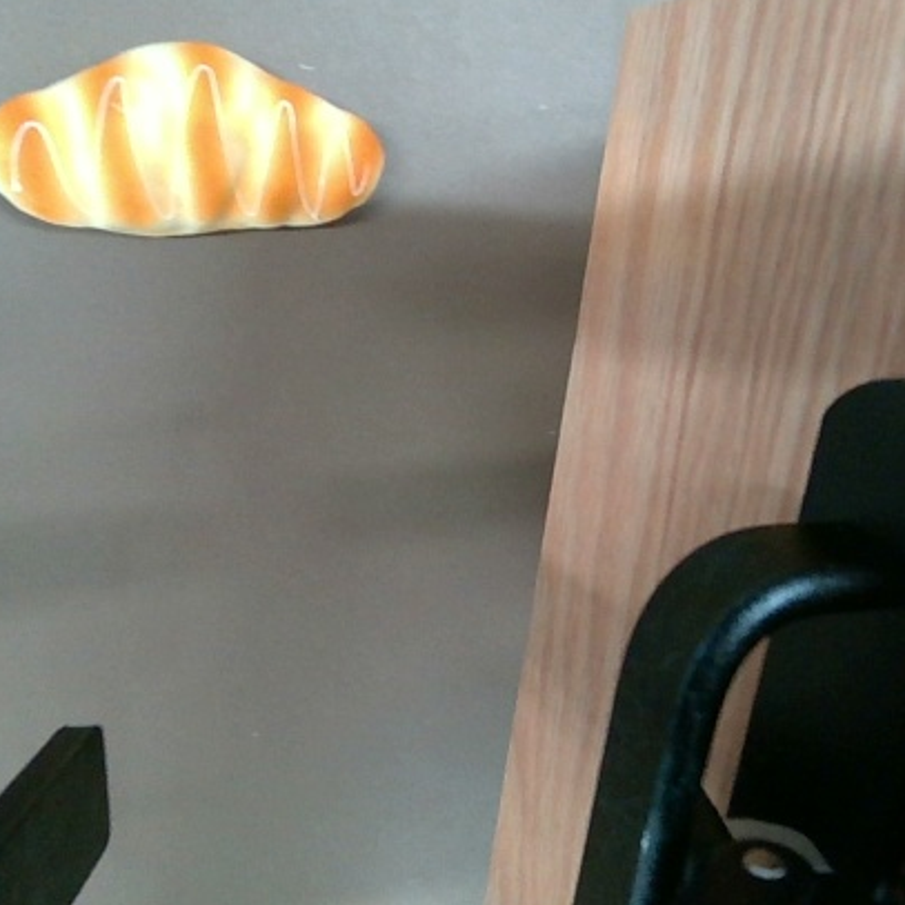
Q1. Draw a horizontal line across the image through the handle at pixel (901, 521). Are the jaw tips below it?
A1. Yes

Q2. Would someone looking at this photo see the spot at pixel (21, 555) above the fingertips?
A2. Yes

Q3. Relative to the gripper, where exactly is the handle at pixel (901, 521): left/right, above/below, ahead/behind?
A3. Right 7.9 centimetres, then up 4.5 centimetres, then back 3.8 centimetres

